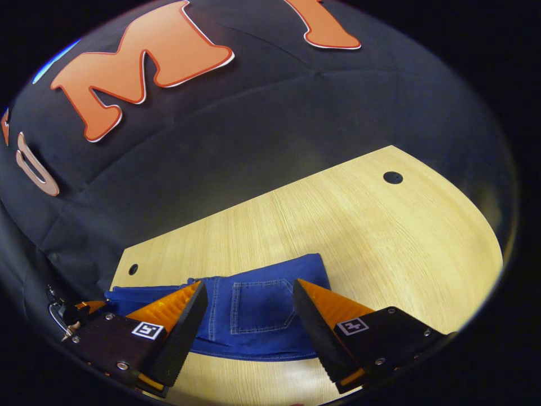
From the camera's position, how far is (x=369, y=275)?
25.2 cm

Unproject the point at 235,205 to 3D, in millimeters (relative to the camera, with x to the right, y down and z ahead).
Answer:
(-101, 8, 514)

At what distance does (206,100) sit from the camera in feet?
0.898

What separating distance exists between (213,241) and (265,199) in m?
0.187

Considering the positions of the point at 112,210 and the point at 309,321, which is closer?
the point at 309,321

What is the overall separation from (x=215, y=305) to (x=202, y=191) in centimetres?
31.4

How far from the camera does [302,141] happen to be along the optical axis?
401 millimetres

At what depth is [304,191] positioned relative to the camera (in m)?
0.463

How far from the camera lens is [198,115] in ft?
0.961

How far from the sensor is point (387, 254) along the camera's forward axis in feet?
0.872

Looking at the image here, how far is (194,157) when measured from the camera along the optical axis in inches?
14.24

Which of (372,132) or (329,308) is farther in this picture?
(372,132)

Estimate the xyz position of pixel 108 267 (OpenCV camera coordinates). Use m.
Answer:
(-0.689, 0.319, 0.495)

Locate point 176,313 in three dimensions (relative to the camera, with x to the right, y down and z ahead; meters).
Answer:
(-0.055, 0.079, 0.081)

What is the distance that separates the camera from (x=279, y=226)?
40.9cm

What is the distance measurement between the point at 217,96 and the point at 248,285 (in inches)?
15.51

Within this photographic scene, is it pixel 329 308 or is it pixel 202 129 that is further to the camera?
pixel 202 129

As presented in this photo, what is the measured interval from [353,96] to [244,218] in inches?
17.88

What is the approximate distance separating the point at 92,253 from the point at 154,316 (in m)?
0.755

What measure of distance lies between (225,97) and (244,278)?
0.383 metres

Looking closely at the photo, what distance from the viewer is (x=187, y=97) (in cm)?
25.7

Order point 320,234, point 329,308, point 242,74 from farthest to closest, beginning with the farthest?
point 320,234, point 242,74, point 329,308

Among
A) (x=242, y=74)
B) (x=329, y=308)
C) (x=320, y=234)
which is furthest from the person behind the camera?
(x=320, y=234)
